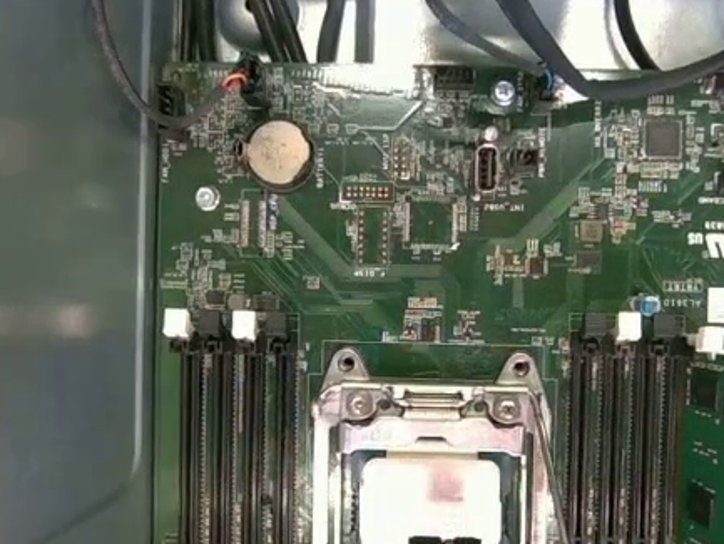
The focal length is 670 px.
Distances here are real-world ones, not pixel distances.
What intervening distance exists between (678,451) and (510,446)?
2.08 inches

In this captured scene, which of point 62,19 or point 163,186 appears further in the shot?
point 163,186

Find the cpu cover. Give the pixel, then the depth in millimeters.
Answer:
(422, 402), 205 millimeters

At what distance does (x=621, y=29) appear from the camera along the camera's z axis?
217 millimetres

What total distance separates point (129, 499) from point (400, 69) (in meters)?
0.160

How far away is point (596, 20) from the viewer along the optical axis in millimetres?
224

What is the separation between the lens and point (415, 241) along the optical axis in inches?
8.42

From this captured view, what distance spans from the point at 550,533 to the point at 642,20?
173 mm

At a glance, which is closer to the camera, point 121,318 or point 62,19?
point 62,19

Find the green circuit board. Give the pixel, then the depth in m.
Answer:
[380,235], 0.215 m

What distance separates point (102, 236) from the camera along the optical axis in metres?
0.190

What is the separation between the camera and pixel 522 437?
0.202 metres

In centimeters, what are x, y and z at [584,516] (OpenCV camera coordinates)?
(7.1, 7.8, 20.3)

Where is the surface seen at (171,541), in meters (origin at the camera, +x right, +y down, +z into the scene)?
(-0.062, 0.088, 0.215)

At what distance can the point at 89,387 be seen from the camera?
0.183m

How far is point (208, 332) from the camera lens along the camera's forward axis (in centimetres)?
20.0

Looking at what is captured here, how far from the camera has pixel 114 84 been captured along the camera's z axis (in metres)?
0.197

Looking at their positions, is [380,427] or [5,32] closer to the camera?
[5,32]

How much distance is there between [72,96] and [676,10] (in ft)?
0.626
